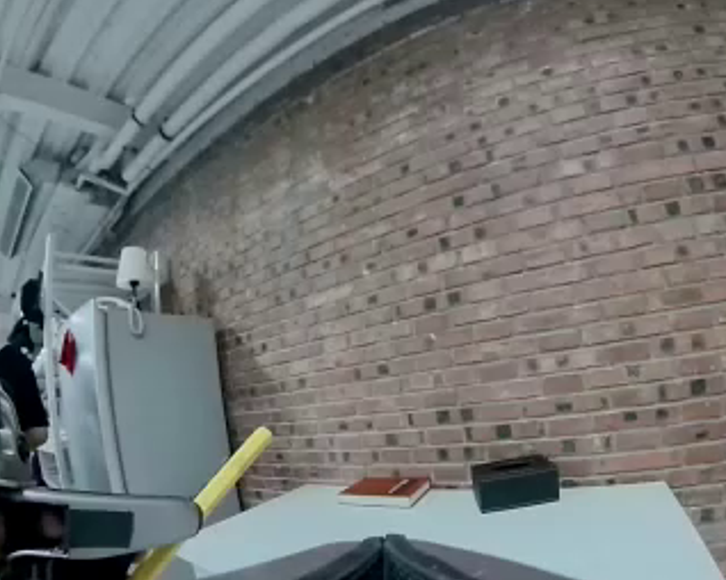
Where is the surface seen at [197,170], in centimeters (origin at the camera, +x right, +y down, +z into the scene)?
(-96.3, -72.4, 195.7)

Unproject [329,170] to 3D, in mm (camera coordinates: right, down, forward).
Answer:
(-132, -475, 1371)

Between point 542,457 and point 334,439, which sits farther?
point 334,439

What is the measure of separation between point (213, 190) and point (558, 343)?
176.8cm

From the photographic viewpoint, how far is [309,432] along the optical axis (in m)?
1.194

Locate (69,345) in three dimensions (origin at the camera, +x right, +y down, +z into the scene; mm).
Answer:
(-1191, 170, 1172)

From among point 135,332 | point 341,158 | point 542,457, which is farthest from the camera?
point 341,158

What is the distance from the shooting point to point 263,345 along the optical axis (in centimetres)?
139.2

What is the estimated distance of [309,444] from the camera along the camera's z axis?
1.188m

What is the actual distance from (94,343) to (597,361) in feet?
5.092

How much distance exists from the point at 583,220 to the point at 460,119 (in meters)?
0.531

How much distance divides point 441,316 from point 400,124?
2.375 ft

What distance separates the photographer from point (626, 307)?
0.751 meters

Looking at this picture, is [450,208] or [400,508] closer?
[400,508]

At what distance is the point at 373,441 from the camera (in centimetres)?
105.5

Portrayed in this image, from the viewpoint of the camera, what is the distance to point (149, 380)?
114.9 centimetres

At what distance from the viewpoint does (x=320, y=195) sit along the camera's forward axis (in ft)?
4.497

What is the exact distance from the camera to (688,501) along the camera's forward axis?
0.546 m

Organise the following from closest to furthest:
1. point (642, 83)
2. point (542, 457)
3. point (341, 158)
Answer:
point (542, 457)
point (642, 83)
point (341, 158)

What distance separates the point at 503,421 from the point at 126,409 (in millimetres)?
1238

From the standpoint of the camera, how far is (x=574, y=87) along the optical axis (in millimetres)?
929

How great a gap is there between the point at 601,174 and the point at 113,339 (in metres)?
1.634

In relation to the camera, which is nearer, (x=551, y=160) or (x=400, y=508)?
(x=400, y=508)
